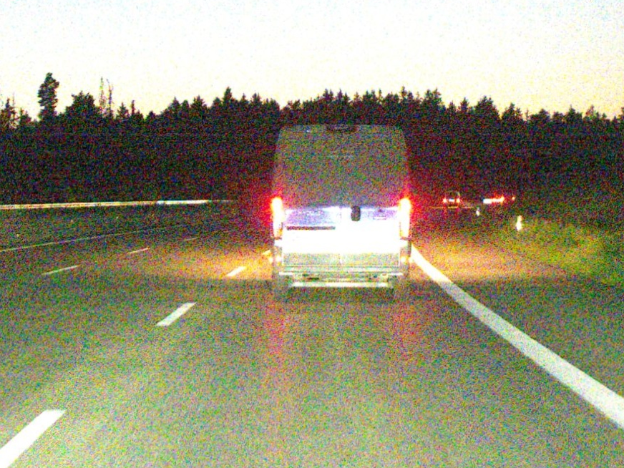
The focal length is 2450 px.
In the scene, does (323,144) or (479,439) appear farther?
(323,144)

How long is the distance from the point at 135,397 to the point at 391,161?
1568 centimetres

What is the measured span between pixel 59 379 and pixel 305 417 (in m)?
3.60

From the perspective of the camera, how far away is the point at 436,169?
110 ft

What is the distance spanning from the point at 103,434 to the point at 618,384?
566 centimetres

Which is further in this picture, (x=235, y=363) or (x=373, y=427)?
(x=235, y=363)

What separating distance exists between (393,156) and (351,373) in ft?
42.6

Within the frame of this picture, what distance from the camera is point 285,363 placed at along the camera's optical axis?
72.1 feet

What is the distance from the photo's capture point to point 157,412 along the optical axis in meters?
16.9

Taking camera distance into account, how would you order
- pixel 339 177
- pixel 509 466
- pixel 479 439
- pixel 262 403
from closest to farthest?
1. pixel 509 466
2. pixel 479 439
3. pixel 262 403
4. pixel 339 177

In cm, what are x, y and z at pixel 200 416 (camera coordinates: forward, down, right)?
(1688, 125, -77)

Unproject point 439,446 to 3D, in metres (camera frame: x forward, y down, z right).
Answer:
(14.93, 1.28, 0.77)

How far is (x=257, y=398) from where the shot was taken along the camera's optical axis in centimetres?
1829

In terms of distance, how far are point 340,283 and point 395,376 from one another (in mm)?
14305

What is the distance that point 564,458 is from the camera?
565 inches

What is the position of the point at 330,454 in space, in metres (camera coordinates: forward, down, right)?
(14.31, 1.28, 0.11)

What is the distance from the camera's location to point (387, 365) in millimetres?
21906

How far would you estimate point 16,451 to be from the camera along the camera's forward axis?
14331 millimetres

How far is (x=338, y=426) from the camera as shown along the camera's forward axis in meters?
16.0

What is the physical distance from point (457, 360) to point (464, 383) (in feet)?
9.97

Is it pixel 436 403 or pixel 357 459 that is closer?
pixel 357 459

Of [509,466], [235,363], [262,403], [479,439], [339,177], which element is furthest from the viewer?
[339,177]

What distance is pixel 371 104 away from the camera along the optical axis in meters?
33.7
